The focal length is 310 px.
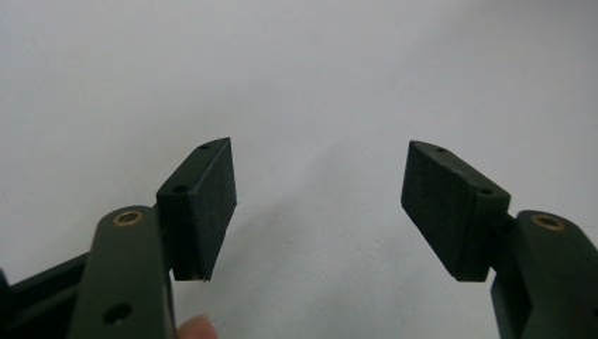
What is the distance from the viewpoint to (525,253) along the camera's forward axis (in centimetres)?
6.3

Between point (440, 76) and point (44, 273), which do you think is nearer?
point (44, 273)

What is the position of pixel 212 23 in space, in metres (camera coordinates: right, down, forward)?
(-0.056, -0.095, 0.198)

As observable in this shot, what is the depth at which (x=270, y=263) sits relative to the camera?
0.426ft

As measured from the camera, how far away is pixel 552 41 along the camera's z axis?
23.0cm

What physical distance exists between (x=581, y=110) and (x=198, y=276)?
9.78 inches

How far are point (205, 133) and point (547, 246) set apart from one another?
141mm

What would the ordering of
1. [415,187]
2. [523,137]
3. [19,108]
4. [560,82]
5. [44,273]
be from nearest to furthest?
[44,273]
[415,187]
[19,108]
[523,137]
[560,82]

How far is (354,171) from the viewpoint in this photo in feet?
0.514

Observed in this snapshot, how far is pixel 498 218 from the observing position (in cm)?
7.4

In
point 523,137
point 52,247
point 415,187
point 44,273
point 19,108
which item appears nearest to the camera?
point 44,273

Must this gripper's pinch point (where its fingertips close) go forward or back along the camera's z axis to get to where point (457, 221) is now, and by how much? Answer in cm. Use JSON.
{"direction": "back", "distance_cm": 2.9}

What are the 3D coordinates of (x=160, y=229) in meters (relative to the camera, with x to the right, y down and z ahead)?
(-0.033, 0.014, 0.072)

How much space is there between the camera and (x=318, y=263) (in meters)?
0.132

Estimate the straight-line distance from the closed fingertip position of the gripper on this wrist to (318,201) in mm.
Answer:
44

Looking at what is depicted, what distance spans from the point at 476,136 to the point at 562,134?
2.27 inches

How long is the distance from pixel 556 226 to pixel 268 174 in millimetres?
110

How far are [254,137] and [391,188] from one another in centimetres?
7.4

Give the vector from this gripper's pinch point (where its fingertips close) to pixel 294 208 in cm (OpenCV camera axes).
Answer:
(-0.7, 2.3, 3.6)

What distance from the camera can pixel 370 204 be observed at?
149 mm

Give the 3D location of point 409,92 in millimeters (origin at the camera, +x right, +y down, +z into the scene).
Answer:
(68, -48, 188)

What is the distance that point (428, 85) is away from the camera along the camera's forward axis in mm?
193

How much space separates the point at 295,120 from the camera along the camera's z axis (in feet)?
0.550

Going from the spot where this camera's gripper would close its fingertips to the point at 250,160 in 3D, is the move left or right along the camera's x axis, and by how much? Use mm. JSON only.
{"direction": "left", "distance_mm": 29}

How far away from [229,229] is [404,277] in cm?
7.9

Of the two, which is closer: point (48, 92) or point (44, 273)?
point (44, 273)

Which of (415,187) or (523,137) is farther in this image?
(523,137)
